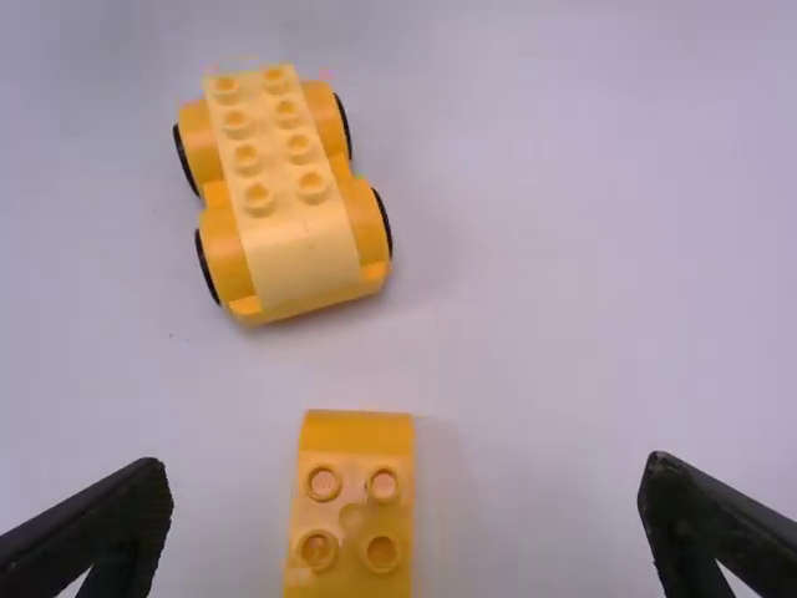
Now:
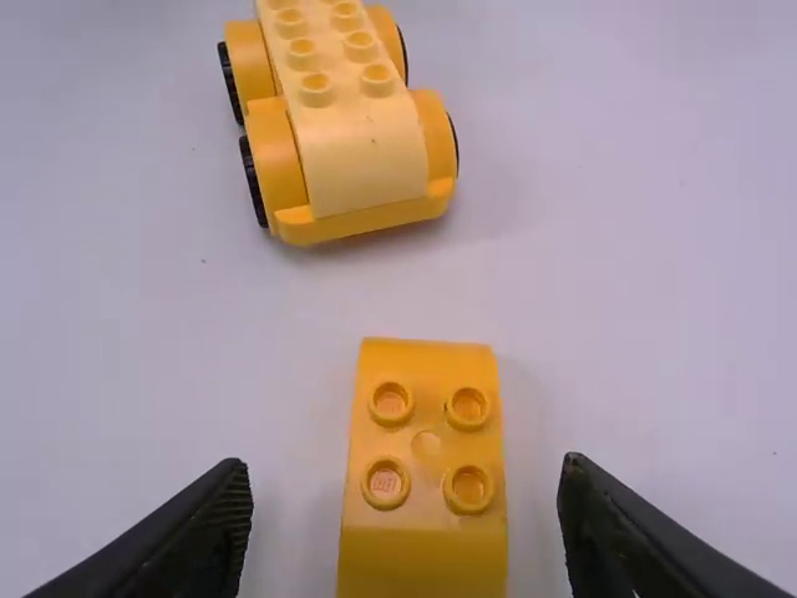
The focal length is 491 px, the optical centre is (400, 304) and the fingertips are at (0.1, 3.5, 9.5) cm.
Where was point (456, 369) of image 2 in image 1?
[376, 454]
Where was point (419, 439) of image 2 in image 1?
[344, 512]
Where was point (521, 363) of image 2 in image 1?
[443, 424]
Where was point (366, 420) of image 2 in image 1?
[303, 496]
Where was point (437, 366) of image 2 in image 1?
[361, 453]
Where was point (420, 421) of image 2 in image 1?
[345, 497]
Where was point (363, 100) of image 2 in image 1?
[300, 206]
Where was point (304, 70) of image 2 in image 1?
[248, 177]
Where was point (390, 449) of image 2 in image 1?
[321, 522]
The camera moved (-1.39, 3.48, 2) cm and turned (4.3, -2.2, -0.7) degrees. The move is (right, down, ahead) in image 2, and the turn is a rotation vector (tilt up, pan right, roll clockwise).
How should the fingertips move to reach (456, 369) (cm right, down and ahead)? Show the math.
Same point in image 1: (376, 454)
Lens distortion: small
Corrected for the turn = (376, 454) rotated by (-4.3, 2.2, 0.7) degrees = (392, 495)
Parallax in y = 495 - 369 = 126 px
Pixels from centre = 495 - 304 = 191 px
Depth = (focal length * move down - pixels from centre * move ahead) / parallax = (491 * 3.48 - 191 * 2) / 126 = (1708.68 - 382) / 126 = 1326.68 / 126 = 10.5 cm
Right of the camera = (x - centre x) * depth / focal length = (456 - 400) * 10.5 / 491 = 1.2 cm
Down from the camera = (y - centre y) * depth / focal length = (369 - 304) * 10.5 / 491 = 1.4 cm
Offset = (right, down, depth) - fingertips = (1.2, 1.4, 10.5) - (0.1, 3.5, 9.5) = (1.1, -2.1, 1.0) cm
Between the fingers? no
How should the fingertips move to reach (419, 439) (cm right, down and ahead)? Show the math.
Same point in image 1: (344, 512)
Lens distortion: small
Corrected for the turn = (344, 512) rotated by (-4.3, 2.2, 0.7) degrees = (359, 555)
Parallax in y = 555 - 439 = 116 px
Pixels from centre = 555 - 304 = 251 px
Depth = (focal length * move down - pixels from centre * move ahead) / parallax = (491 * 3.48 - 251 * 2) / 116 = (1708.68 - 502) / 116 = 1206.68 / 116 = 10.4 cm
Right of the camera = (x - centre x) * depth / focal length = (419 - 400) * 10.4 / 491 = 0.4 cm
Down from the camera = (y - centre y) * depth / focal length = (439 - 304) * 10.4 / 491 = 2.9 cm
Offset = (right, down, depth) - fingertips = (0.4, 2.9, 10.4) - (0.1, 3.5, 9.5) = (0.3, -0.6, 0.9) cm
Between the fingers? maybe
